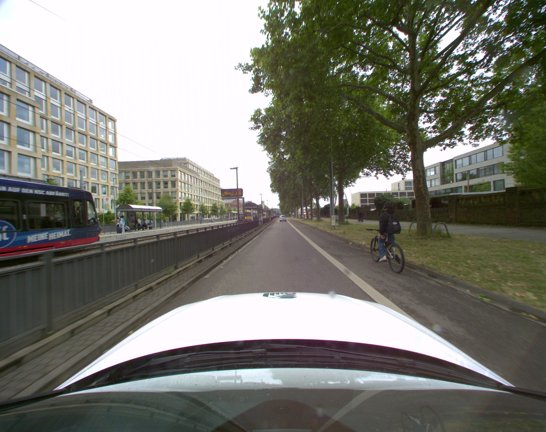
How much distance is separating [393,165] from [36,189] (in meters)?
27.2

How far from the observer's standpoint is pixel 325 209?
73951 mm

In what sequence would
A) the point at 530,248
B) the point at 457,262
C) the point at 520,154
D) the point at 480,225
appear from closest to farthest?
1. the point at 457,262
2. the point at 530,248
3. the point at 480,225
4. the point at 520,154

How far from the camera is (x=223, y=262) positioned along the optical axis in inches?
271

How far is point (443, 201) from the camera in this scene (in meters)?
20.9

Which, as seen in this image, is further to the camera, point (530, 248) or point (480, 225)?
point (480, 225)

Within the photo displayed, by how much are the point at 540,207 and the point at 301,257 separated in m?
15.7

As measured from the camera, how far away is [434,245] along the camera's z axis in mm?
7914

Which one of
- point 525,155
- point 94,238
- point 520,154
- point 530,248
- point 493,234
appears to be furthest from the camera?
point 520,154

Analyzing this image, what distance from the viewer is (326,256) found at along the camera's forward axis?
23.9 feet

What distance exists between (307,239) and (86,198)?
1257 centimetres

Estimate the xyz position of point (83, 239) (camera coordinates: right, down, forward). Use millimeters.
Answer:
(-10321, 1313, 10878)

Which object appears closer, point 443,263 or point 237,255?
point 443,263

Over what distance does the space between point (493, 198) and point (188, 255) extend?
20756 mm

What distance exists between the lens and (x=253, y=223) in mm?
19777

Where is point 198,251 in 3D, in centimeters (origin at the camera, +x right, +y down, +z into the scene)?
(-252, 116, 656)

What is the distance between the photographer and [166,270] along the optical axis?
484 cm

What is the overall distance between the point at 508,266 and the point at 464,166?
69210 millimetres

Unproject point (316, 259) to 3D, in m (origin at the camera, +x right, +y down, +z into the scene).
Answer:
(1.34, 1.47, 6.91)

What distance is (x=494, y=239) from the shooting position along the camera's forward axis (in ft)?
27.8

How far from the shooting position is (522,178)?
70.8 feet

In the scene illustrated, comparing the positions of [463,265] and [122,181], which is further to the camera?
[122,181]

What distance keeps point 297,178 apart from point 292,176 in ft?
4.89
